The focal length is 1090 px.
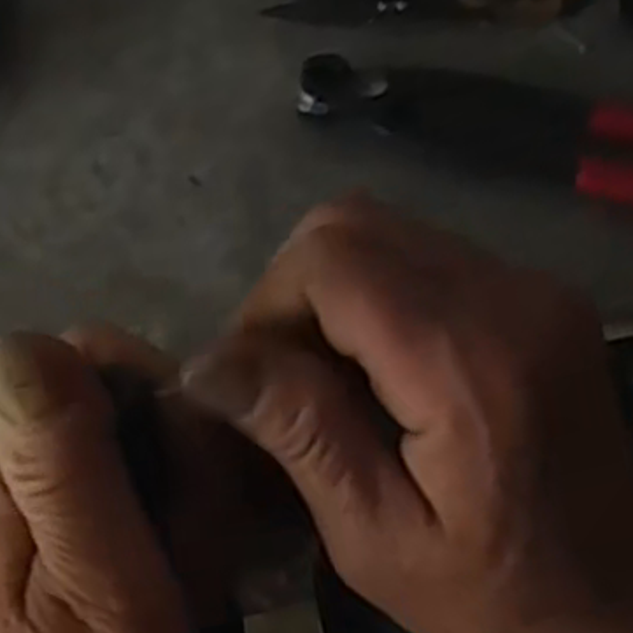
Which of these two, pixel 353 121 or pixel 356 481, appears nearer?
pixel 356 481

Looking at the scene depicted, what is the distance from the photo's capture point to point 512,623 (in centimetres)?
22.0

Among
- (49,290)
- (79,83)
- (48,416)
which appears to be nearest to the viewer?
(48,416)

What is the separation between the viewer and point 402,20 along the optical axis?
42.9 cm

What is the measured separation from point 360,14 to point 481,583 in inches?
10.68

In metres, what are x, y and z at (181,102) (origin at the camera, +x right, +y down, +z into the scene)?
(-0.051, -0.080, 0.409)

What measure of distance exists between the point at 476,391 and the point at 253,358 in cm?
4.2

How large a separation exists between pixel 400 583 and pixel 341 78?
22.4 cm

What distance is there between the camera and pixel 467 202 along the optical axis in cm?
38.6

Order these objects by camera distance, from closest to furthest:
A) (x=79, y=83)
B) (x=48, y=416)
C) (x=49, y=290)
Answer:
(x=48, y=416) → (x=49, y=290) → (x=79, y=83)

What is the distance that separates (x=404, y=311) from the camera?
211 mm

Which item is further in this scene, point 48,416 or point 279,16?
point 279,16

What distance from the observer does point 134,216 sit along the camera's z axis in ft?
1.26

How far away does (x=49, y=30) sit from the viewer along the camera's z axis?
0.42m

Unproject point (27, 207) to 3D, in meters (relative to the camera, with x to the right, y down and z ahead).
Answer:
(-0.104, -0.039, 0.383)

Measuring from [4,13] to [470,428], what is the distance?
300 millimetres

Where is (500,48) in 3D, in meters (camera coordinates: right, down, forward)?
(0.068, -0.100, 0.427)

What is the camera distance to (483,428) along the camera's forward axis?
206 mm

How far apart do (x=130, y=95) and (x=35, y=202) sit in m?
0.06

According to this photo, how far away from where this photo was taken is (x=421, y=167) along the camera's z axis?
390mm

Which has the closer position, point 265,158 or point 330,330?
point 330,330

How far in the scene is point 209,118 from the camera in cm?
40.5

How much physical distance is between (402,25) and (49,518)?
0.915 feet
